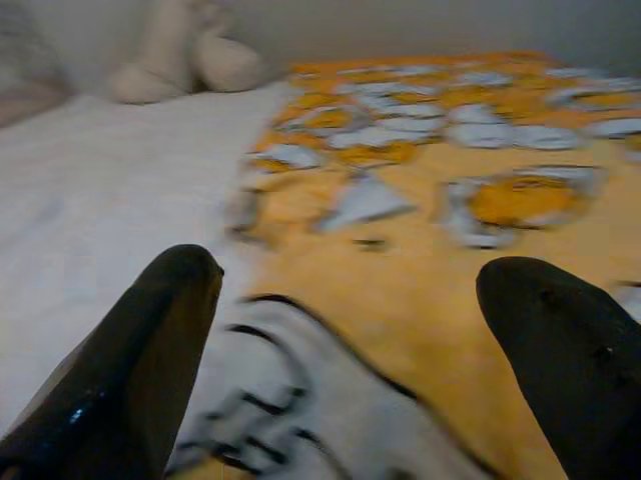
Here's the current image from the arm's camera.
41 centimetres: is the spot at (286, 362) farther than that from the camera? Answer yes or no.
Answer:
no
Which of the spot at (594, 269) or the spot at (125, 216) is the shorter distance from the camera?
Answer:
the spot at (594, 269)
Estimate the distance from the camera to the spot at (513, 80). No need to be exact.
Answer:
97 centimetres
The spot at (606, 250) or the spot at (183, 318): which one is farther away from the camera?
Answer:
the spot at (606, 250)
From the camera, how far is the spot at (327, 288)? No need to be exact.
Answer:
31 centimetres
